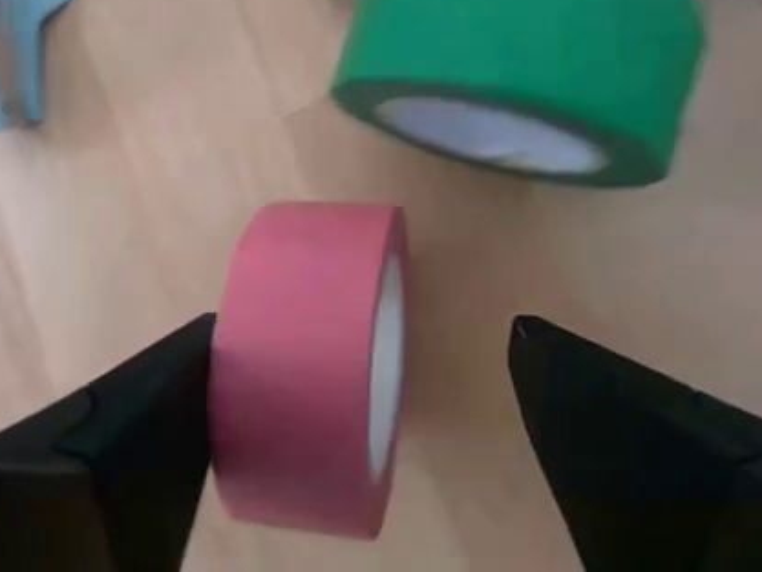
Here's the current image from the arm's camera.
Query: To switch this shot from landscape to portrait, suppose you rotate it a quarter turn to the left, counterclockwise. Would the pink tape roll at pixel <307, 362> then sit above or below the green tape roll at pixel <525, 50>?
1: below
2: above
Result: 1
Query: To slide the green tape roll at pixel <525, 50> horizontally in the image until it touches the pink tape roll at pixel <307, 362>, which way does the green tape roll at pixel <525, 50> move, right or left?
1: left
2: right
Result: 1
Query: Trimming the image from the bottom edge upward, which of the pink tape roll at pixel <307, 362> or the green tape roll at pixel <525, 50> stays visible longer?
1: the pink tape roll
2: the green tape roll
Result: 2
